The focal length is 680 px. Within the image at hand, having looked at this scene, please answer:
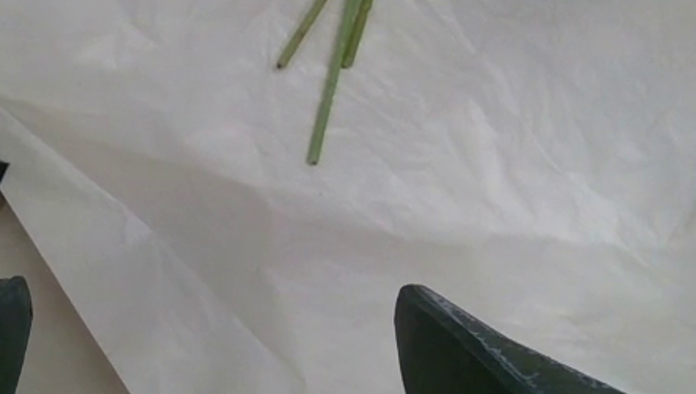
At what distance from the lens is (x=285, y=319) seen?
294 millimetres

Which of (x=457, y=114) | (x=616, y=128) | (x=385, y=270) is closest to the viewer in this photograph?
(x=385, y=270)

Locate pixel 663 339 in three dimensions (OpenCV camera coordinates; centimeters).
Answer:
(15.5, 7.1, 36.6)

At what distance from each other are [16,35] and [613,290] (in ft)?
1.094

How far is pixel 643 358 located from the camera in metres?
0.353

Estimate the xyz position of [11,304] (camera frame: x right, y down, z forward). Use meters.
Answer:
(-0.067, 0.022, 0.128)

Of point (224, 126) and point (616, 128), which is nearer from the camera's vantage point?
point (224, 126)

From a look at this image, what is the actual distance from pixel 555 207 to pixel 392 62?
12.0 cm

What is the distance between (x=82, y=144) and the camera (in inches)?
11.99

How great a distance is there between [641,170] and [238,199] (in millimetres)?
241

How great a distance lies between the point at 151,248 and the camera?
27.7 centimetres

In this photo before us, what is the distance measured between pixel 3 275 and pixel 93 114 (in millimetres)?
86

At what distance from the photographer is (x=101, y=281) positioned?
26.9 centimetres

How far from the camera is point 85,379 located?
0.287m

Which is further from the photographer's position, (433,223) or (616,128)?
(616,128)

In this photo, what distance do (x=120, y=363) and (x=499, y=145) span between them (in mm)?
241

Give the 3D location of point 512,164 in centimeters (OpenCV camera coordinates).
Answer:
(8.9, -1.8, 39.5)

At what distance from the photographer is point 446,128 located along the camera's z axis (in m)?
0.388

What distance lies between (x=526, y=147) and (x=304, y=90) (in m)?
0.131

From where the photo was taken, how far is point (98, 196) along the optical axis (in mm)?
280

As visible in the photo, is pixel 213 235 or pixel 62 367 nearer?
pixel 62 367

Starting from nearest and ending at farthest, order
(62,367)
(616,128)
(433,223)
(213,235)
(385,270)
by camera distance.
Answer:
(62,367), (213,235), (385,270), (433,223), (616,128)

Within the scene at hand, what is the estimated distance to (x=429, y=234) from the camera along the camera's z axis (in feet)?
1.195
